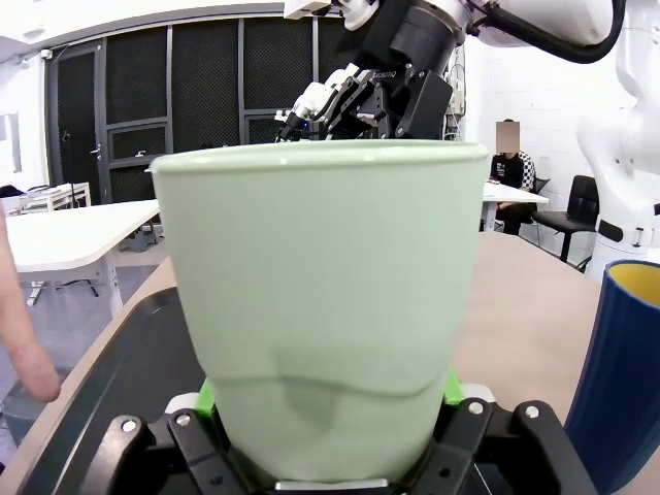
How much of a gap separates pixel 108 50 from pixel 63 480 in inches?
205.07

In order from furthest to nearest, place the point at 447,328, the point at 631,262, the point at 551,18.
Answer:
the point at 551,18 > the point at 631,262 > the point at 447,328

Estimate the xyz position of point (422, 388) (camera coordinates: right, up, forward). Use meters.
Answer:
(0.022, -0.031, 0.082)

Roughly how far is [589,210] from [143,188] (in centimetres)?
478.4

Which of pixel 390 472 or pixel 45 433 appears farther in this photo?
pixel 45 433

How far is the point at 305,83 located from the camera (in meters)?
4.23

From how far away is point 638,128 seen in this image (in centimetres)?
41.8

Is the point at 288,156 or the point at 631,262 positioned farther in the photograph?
the point at 631,262

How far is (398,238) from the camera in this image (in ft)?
0.21

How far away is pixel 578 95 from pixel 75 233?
3563 mm

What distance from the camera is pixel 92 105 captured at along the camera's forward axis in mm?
3870

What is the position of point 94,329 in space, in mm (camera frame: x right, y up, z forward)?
(-1421, -454, 1920)

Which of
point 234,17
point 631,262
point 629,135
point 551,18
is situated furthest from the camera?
point 234,17

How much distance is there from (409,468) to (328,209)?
83 millimetres

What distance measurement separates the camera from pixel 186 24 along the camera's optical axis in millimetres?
3773

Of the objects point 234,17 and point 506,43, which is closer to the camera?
point 506,43

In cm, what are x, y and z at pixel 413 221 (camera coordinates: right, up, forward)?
(1.4, 0.6, 6.3)

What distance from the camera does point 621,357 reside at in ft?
0.40

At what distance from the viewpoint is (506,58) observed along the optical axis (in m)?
3.42

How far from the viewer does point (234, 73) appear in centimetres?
407.6

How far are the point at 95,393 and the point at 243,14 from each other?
15.530ft

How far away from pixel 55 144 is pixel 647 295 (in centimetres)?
561.1

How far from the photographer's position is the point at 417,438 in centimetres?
9.1
